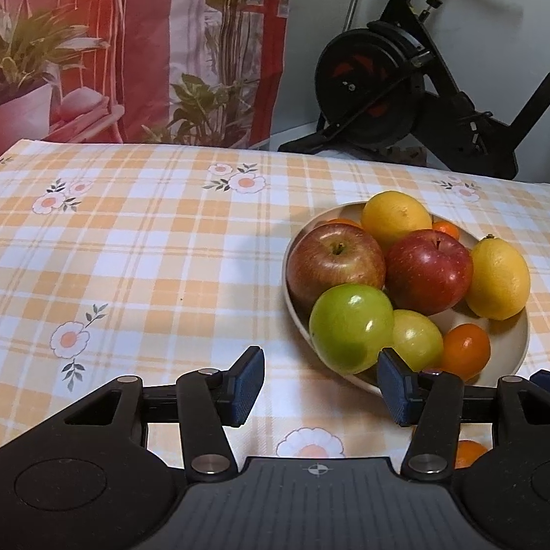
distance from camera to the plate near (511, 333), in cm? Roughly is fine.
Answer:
I'd say 26 centimetres.
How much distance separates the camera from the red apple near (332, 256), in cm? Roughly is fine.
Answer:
That's 23 centimetres.
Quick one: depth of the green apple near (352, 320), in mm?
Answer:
181 millimetres from the camera.
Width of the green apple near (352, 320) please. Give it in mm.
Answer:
roughly 44 millimetres
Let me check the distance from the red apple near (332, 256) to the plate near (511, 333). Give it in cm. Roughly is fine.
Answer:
I'd say 16 centimetres.
